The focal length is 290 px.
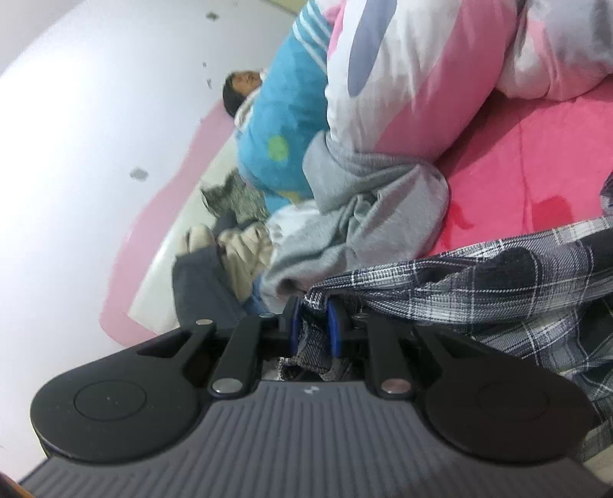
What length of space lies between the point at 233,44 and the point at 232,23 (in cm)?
25.0

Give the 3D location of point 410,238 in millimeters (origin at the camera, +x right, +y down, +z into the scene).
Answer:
(115, -2, 320)

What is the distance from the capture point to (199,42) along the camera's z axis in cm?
136.2

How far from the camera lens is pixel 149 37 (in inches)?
49.03

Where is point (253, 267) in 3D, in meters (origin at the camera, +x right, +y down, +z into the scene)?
(-0.114, 0.054, 0.538)

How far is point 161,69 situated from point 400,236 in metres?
1.65

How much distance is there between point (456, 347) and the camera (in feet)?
0.24

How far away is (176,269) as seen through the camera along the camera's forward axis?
1.547 feet

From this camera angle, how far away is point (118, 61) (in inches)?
45.46

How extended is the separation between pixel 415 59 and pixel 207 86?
1.46 metres

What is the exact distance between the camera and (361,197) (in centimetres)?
33.8

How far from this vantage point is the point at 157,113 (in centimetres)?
120.9

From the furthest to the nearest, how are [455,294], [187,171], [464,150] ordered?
[187,171], [464,150], [455,294]

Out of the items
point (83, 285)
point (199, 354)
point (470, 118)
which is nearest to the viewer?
point (199, 354)

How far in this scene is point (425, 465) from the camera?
35 millimetres

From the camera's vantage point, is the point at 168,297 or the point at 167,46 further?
the point at 167,46

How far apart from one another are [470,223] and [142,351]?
12.48 inches

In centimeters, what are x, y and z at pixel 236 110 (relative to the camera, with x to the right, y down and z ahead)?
(-33.4, -56.7, 112.8)

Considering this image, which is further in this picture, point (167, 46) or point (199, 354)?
point (167, 46)

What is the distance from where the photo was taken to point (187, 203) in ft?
3.77

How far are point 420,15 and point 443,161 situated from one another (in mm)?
220

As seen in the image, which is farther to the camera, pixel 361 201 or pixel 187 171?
pixel 187 171

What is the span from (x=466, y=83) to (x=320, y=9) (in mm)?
329
